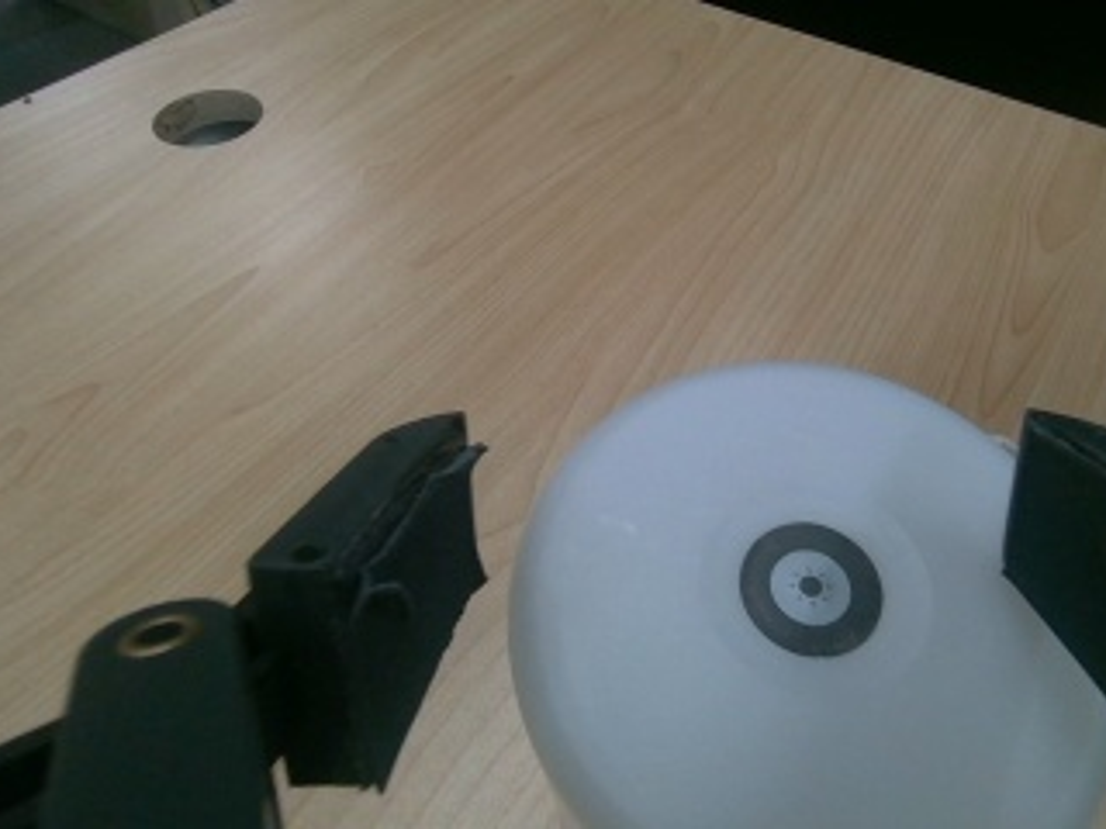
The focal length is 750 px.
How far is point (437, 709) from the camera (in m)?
0.204
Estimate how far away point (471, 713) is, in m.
0.204
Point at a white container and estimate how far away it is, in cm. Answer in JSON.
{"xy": [789, 664], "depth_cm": 9.7}
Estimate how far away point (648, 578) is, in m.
0.104
